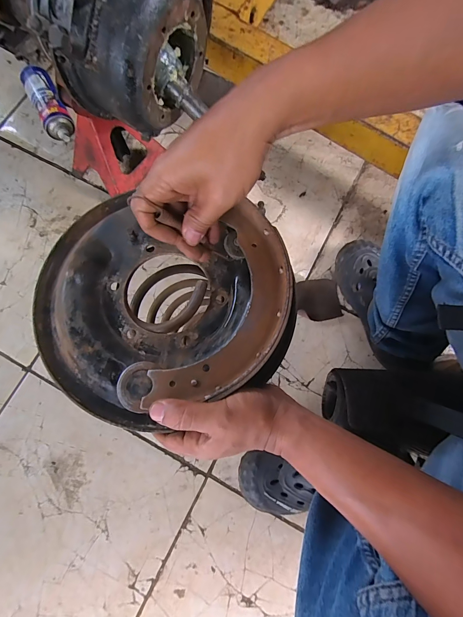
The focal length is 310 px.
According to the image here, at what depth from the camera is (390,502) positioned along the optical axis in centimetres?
21.4

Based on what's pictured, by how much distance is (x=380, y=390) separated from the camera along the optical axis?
41.5cm

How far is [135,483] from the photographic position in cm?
55.5

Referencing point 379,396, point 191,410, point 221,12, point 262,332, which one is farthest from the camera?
point 221,12

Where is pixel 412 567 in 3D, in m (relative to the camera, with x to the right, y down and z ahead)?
(0.120, 0.172, 0.203)

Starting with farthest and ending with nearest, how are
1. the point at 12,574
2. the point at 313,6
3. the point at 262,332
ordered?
the point at 313,6, the point at 12,574, the point at 262,332

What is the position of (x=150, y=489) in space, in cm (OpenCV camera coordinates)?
(-14.7, 32.7, 55.5)

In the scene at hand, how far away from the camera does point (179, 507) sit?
55.2cm

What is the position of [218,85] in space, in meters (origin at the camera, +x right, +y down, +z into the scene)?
(-0.031, -0.532, 0.731)

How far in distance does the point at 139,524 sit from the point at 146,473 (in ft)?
0.271

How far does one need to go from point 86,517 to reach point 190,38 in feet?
2.502

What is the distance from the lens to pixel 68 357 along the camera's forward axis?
12.11 inches

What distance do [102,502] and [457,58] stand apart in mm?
726

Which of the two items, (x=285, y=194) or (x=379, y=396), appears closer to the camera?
(x=379, y=396)

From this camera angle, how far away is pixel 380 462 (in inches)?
9.34

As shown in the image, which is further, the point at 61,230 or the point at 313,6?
the point at 313,6

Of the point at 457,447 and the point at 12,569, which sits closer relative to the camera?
the point at 457,447

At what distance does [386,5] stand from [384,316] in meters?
0.371

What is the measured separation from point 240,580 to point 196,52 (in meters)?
0.821

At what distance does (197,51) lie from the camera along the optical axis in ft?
1.342

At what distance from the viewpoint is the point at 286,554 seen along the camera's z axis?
53.6 cm

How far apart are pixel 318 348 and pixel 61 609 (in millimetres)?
635

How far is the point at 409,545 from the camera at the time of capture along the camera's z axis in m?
0.205
